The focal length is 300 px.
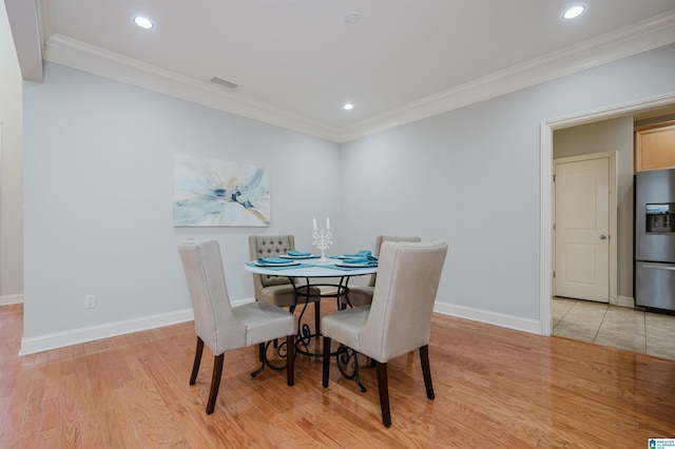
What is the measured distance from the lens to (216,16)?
2.25 meters

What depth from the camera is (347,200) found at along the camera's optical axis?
16.0 ft

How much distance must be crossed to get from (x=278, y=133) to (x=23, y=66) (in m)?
2.48

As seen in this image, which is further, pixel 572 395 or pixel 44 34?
pixel 44 34

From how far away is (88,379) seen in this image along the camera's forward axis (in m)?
2.07

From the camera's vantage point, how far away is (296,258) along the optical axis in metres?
2.52

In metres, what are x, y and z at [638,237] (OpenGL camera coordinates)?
(3.74, -0.16, -3.74)

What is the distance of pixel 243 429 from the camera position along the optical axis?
1.57 metres

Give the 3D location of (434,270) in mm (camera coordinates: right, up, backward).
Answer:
(549, -261, -1715)

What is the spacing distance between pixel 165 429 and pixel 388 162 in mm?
3713

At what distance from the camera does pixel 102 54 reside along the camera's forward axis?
2.71m

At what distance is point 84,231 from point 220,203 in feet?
4.19

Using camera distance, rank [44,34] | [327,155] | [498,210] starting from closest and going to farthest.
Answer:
[44,34] → [498,210] → [327,155]

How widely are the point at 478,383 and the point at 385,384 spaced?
2.78 ft

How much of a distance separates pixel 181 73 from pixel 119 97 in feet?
2.08

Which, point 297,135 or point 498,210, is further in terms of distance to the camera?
point 297,135

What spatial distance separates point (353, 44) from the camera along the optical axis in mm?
2619

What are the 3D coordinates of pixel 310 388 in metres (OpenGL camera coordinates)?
(-0.18, -1.08, -1.98)

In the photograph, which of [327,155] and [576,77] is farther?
[327,155]

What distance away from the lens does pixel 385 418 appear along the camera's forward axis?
1581 millimetres

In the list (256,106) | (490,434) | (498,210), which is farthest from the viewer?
(256,106)

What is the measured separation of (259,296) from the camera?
2.78 metres

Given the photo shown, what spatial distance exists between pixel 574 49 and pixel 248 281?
13.5 feet
